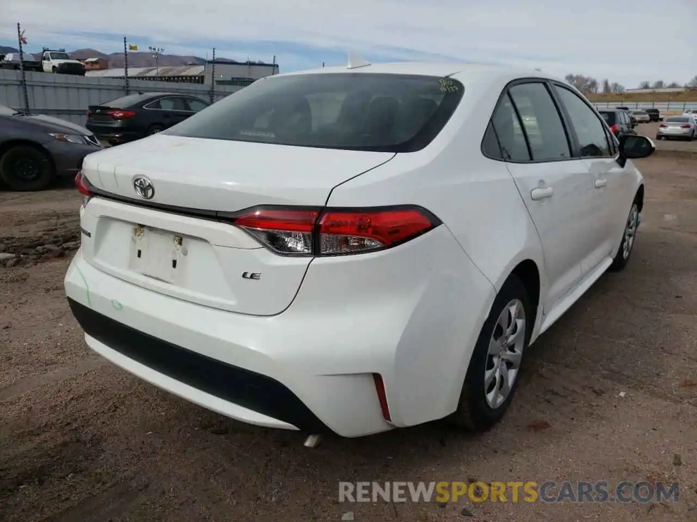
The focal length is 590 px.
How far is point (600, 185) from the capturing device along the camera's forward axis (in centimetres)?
373

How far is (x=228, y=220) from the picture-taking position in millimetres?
1984

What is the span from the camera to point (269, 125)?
2.60 meters

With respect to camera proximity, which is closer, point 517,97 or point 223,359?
point 223,359

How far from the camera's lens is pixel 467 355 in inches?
88.7

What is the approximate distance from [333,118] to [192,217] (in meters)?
0.83

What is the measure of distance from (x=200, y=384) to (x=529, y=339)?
5.45 feet

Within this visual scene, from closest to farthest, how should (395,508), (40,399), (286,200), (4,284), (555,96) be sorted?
(286,200) < (395,508) < (40,399) < (555,96) < (4,284)

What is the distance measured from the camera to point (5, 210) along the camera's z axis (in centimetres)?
715

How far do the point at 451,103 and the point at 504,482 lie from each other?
5.18 ft

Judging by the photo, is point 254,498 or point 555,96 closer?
point 254,498

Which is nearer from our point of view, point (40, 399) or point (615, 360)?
point (40, 399)

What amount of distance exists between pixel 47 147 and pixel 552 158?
7.59 meters

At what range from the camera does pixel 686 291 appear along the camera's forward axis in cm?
475

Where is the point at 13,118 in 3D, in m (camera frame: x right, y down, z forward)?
(-4.65, -1.98, 8.23)

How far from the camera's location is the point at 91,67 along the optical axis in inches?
1923

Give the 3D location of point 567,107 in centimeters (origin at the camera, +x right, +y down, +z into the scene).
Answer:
(133, -93, 361)

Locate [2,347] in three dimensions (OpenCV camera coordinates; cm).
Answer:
(-203, 51, 348)

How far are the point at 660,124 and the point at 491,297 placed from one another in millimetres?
33786

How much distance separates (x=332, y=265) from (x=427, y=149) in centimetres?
63

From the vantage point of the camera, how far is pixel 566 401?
9.89 feet

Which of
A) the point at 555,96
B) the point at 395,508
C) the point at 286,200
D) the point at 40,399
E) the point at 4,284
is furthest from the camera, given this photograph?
the point at 4,284

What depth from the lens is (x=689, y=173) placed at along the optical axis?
1375 cm
